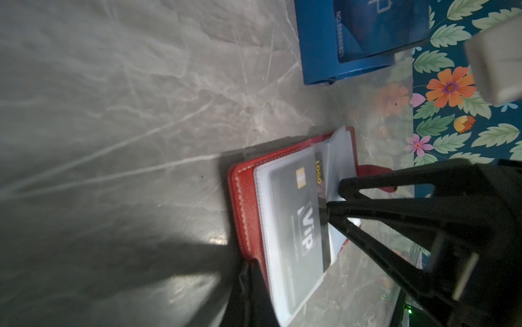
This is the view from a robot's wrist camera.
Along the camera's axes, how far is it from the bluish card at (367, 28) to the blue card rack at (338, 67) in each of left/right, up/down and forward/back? Left by 2 cm; down by 2 cm; forward by 1 cm.
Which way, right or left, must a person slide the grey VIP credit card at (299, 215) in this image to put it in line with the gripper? Left.
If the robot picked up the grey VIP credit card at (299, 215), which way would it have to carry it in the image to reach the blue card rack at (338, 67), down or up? Up.
